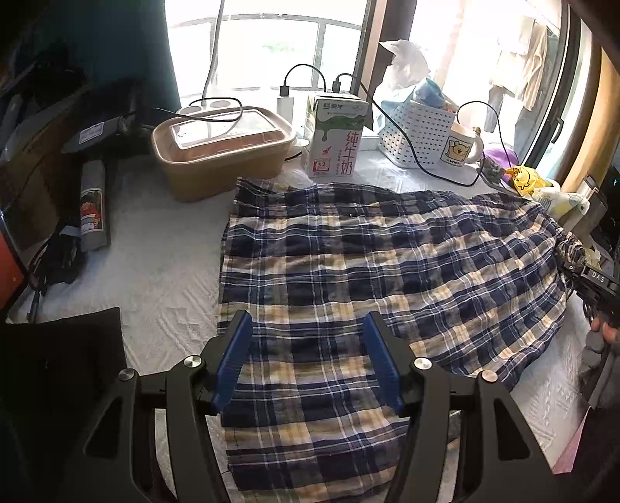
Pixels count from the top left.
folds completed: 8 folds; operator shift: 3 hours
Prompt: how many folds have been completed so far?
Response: 8 folds have been completed so far.

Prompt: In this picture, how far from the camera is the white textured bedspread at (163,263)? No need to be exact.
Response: 185 mm

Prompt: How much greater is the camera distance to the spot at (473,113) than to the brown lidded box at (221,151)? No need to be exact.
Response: 1208 mm

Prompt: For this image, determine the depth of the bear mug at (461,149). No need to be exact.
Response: 331 mm

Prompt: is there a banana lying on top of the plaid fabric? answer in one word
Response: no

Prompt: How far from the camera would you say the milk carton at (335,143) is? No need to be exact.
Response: 263 mm

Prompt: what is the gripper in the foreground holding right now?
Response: nothing

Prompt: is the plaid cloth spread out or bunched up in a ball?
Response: spread out

